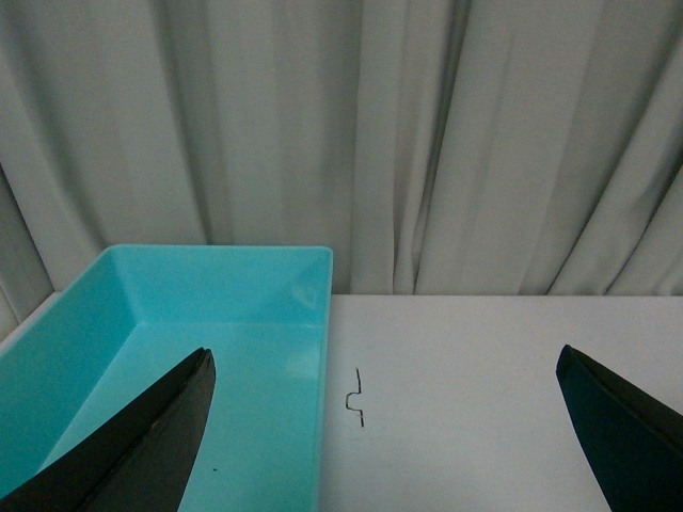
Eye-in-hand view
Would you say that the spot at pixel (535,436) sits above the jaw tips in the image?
No.
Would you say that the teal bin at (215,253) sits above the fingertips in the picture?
Yes.
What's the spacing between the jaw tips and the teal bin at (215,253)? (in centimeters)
38.0 cm.
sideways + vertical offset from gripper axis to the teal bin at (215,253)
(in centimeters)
Left 14.2 cm, down 14.9 cm.
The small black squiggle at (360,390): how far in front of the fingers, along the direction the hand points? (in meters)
0.227 m.
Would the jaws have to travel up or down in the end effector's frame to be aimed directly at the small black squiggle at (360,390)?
Down.
